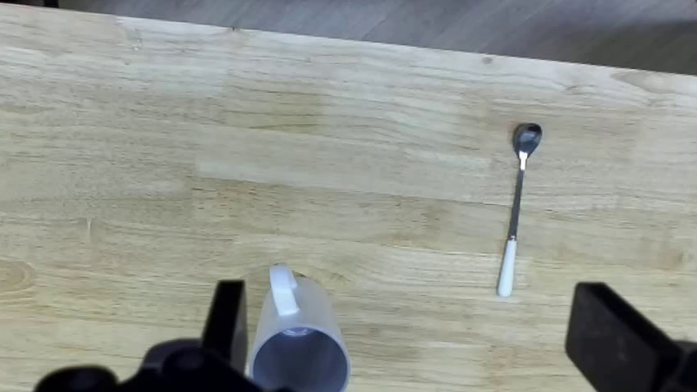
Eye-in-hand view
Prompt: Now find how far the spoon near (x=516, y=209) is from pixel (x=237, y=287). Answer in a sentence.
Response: The Euclidean distance from pixel (x=237, y=287) to the spoon near (x=516, y=209) measures 49.1 cm.

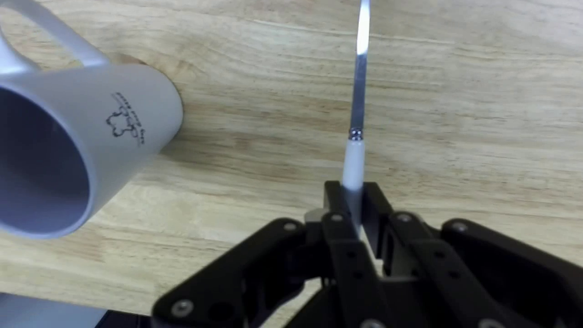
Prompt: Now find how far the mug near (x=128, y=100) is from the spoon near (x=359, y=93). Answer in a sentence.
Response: The Euclidean distance from the spoon near (x=359, y=93) to the mug near (x=128, y=100) measures 13.7 cm.

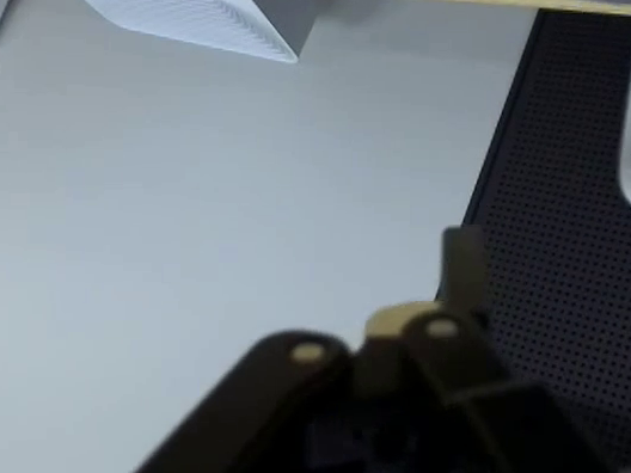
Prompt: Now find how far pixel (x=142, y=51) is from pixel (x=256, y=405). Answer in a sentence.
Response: The Euclidean distance from pixel (x=256, y=405) to pixel (x=142, y=51) measures 142.6 cm.

